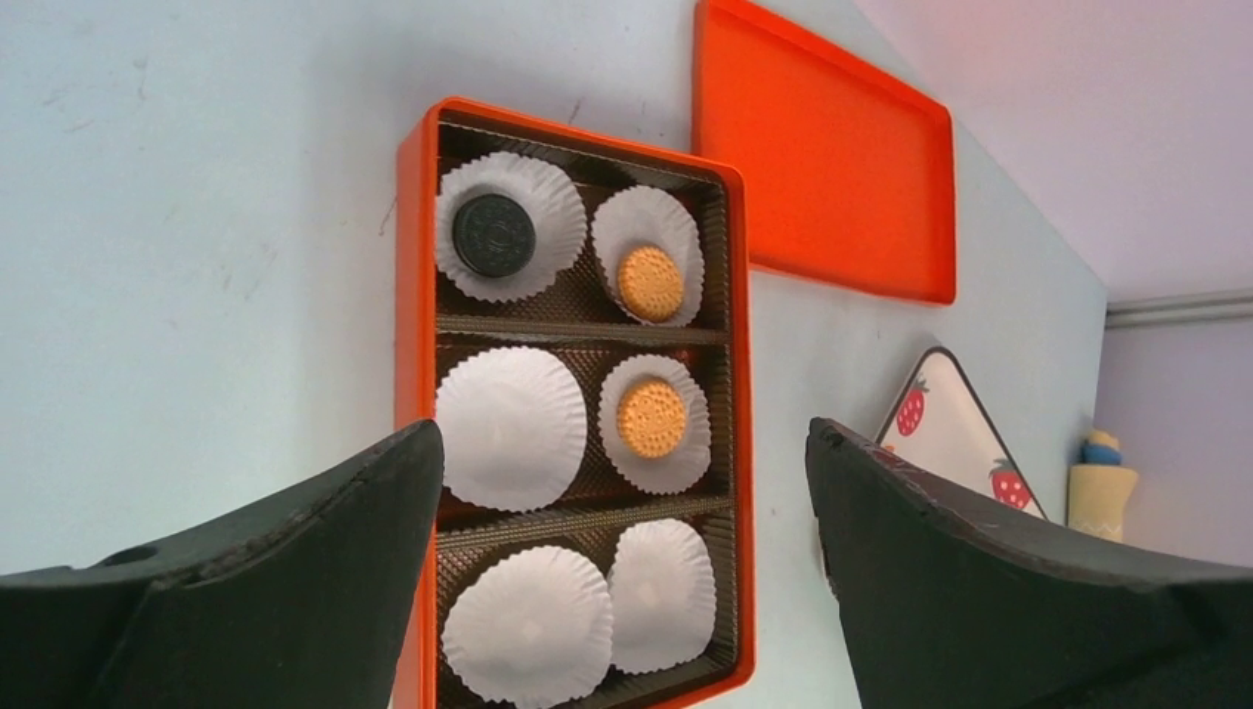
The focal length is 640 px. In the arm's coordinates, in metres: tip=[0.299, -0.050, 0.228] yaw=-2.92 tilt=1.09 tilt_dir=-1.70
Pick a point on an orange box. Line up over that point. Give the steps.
Orange box: at (445, 324)
Spot straight below the gripper: (393, 428)
Error right in the image ~ 0.010 m
Error up in the image ~ 0.049 m
Image right, in the arm's axes = (cos(yaw), sin(yaw)) = (cos(-2.92), sin(-2.92)) = (-0.976, -0.220)
Image up, in the arm's axes = (-sin(yaw), cos(yaw)) = (0.220, -0.976)
Move = error right * image right + error up * image up = 0.010 * (-0.976, -0.220) + 0.049 * (0.220, -0.976) = (0.001, -0.050) m
Target = tip + move = (0.299, -0.050) + (0.001, -0.050) = (0.300, -0.100) m
Length of the move = sqrt(0.001**2 + (-0.050)**2) = 0.050 m
Lined up before moving (within 0.02 m)? 0.050 >= 0.02, so no
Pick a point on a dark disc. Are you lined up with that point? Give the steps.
Dark disc: at (494, 229)
Spot straight below the gripper: (393, 428)
Error right in the image ~ 0.045 m
Error up in the image ~ 0.109 m
Image right, in the arm's axes = (cos(yaw), sin(yaw)) = (cos(-2.92), sin(-2.92)) = (-0.976, -0.220)
Image up, in the arm's axes = (-sin(yaw), cos(yaw)) = (0.220, -0.976)
Move = error right * image right + error up * image up = 0.045 * (-0.976, -0.220) + 0.109 * (0.220, -0.976) = (-0.020, -0.116) m
Target = tip + move = (0.299, -0.050) + (-0.020, -0.116) = (0.279, -0.166) m
Length of the move = sqrt((-0.020)**2 + (-0.116)**2) = 0.118 m
Lined up (within 0.02 m)? 0.118 >= 0.02, so no
